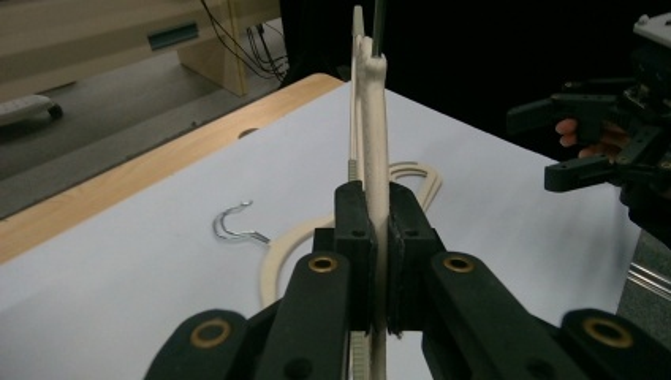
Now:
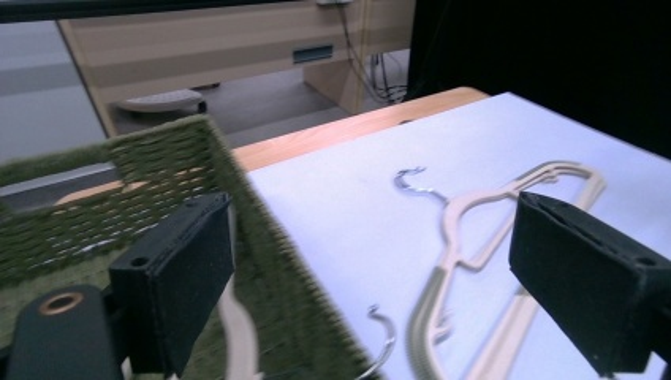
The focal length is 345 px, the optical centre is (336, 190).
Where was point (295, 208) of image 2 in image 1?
[79, 297]
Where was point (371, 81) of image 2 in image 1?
[252, 56]
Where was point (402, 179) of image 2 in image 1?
[223, 223]
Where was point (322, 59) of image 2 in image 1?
[187, 40]
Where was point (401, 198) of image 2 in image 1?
[218, 250]
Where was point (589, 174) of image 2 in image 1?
[426, 173]
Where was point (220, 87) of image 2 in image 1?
[78, 84]
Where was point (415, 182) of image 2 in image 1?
[236, 224]
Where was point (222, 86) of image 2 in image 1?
[80, 83]
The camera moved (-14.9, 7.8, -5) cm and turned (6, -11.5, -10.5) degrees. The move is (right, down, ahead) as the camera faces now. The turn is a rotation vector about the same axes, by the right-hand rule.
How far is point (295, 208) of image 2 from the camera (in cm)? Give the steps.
Match in image 1: (79, 297)
Lens distortion: small
With the camera's turn undone = (79, 297) rotated by (-6, 11.5, 10.5) degrees = (152, 283)
Shift in x = 152 - 295 = -143 px
Pixels from centre = 152 - 336 = -184 px
Depth = (focal length * move right - pixels from centre * move ahead) / shift = (345 * (-14.9) - (-184) * (-5)) / (-143) = (-5140.5 - 920) / (-143) = -6060.5 / (-143) = 42.4 cm
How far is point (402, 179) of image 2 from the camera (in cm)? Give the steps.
Match in image 1: (223, 223)
Lens distortion: small
With the camera's turn undone = (223, 223) rotated by (-6, 11.5, 10.5) degrees = (287, 243)
Shift in x = 287 - 402 = -115 px
Pixels from centre = 287 - 336 = -49 px
Depth = (focal length * move right - pixels from centre * move ahead) / shift = (345 * (-14.9) - (-49) * (-5)) / (-115) = (-5140.5 - 245) / (-115) = -5385.5 / (-115) = 46.8 cm
